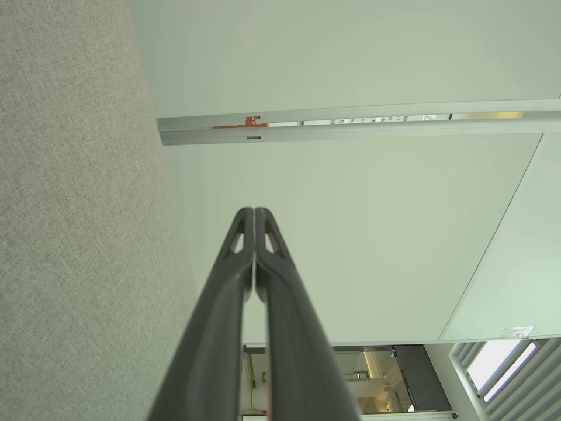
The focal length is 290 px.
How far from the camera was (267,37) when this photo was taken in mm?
606

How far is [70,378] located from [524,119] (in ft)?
3.212

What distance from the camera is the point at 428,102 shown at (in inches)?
27.87

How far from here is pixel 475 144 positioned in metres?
0.775

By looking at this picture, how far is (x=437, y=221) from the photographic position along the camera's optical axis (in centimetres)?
90.9

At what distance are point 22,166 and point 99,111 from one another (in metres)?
0.098

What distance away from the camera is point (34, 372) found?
158mm

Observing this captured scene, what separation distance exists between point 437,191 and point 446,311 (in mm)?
554

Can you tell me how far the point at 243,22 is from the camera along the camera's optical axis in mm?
587

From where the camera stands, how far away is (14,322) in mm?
145

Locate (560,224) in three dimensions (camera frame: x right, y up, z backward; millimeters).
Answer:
(838, -41, -923)

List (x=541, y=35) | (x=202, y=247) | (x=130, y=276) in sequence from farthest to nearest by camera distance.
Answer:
(x=202, y=247) → (x=541, y=35) → (x=130, y=276)

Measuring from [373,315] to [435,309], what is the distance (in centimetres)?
22.0

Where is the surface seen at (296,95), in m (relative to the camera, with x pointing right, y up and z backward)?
(0.038, 0.275, -0.680)

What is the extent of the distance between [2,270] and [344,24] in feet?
2.283

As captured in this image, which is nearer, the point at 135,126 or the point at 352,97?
the point at 135,126

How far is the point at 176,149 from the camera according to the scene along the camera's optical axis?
73.7cm

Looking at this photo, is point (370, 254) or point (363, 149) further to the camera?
point (370, 254)

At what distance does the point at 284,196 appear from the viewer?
2.750ft

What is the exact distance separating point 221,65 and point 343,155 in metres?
0.382

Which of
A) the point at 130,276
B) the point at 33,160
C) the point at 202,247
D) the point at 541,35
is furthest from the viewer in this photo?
the point at 202,247

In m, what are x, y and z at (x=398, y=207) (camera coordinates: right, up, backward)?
(0.339, 0.008, -0.876)

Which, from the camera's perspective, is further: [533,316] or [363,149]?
[533,316]
